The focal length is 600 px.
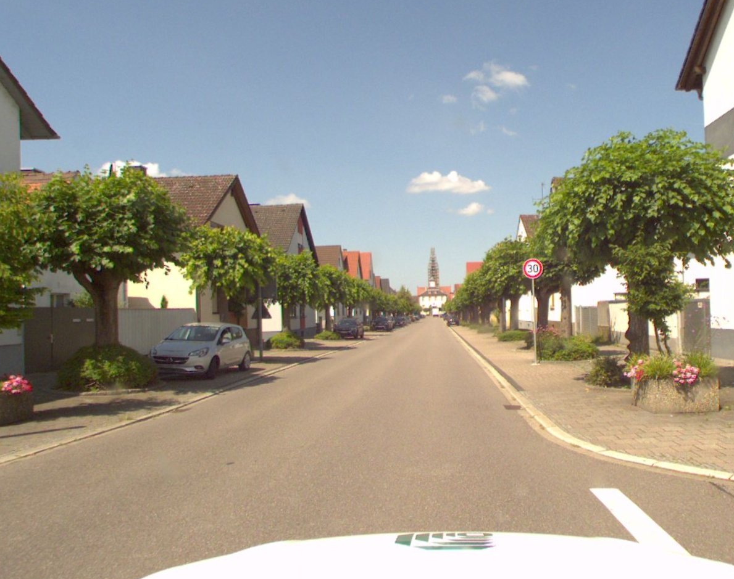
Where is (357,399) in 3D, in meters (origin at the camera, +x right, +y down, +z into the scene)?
(-0.11, 2.12, 11.59)

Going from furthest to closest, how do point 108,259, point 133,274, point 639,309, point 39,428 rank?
point 133,274
point 108,259
point 39,428
point 639,309

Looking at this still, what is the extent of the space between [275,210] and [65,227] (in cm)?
3593

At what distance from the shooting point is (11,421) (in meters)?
10.2

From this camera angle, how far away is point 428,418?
30.1ft

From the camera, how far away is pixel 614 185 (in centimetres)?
988

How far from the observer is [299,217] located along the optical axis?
46.9 m

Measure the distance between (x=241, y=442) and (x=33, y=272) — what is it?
17.8 feet

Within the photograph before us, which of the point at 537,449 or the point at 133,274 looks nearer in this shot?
the point at 537,449

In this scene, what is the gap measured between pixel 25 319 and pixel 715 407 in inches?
433

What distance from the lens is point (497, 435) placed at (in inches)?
308

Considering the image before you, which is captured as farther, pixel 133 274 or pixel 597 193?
pixel 133 274

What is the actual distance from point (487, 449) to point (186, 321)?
71.8ft

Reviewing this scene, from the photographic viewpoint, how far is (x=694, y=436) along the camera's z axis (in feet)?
22.8

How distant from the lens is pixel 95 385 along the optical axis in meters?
13.6

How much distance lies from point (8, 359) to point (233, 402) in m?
6.89

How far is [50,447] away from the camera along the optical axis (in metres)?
8.78

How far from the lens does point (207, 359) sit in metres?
16.3

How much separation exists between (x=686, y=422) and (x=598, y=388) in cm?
360

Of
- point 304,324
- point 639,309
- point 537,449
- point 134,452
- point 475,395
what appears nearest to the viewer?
point 537,449

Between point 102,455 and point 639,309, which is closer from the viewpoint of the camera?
point 102,455

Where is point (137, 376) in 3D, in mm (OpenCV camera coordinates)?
(-4973, 1920, 13927)

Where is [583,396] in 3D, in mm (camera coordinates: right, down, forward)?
(4135, 2014, 10864)
